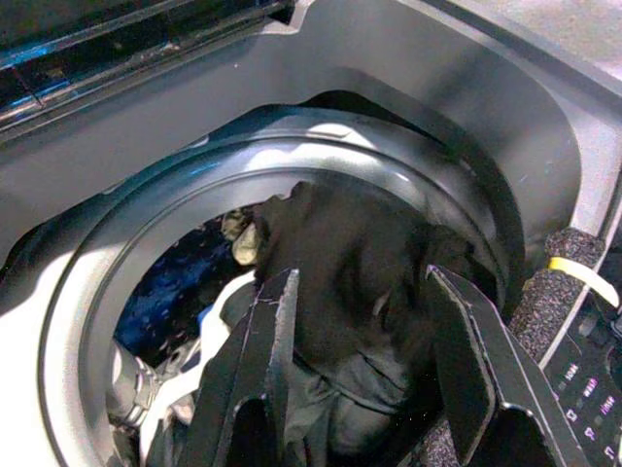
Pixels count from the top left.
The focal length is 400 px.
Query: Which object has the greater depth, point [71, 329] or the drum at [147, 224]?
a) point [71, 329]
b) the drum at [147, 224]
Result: b) the drum at [147, 224]
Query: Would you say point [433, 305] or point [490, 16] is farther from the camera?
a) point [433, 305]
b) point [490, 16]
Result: b) point [490, 16]
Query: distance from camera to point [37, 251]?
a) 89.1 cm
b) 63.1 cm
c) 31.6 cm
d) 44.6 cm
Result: c) 31.6 cm
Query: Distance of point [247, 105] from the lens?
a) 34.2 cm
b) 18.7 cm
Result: a) 34.2 cm
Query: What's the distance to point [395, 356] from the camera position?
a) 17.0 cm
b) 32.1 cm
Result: b) 32.1 cm
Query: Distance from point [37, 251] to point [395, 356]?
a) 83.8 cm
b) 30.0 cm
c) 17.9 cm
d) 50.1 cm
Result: b) 30.0 cm
